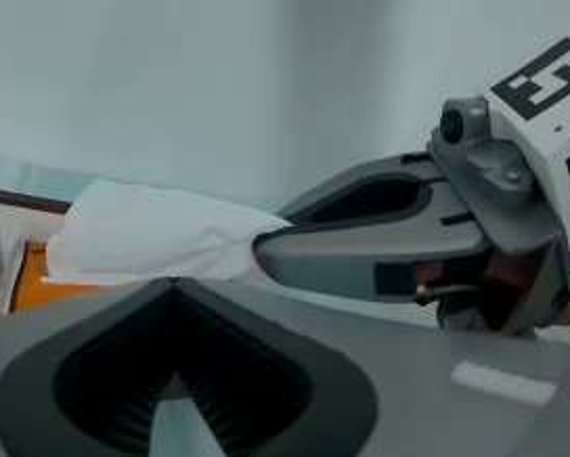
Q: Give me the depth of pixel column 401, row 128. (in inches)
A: The depth is 28.6 in.
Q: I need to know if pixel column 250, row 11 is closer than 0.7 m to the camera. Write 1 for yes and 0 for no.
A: 1
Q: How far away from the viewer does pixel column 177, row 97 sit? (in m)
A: About 0.403 m.
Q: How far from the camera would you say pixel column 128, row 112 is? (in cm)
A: It's 37.8 cm away.
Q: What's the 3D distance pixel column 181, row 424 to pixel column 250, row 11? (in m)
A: My estimate is 0.483 m.
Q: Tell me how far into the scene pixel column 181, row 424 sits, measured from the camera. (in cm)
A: About 24.6 cm from the camera.
